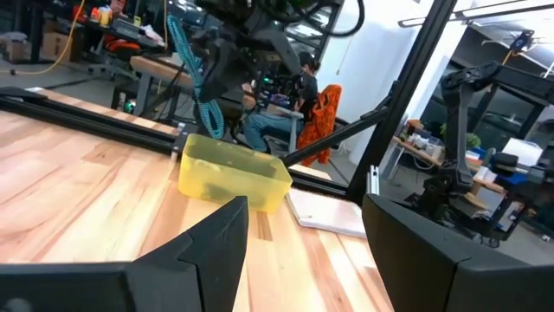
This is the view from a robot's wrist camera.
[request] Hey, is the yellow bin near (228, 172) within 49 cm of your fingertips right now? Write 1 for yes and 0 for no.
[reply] 1
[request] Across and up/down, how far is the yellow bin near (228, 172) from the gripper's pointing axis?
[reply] 9.1 cm to the left, 11.2 cm down
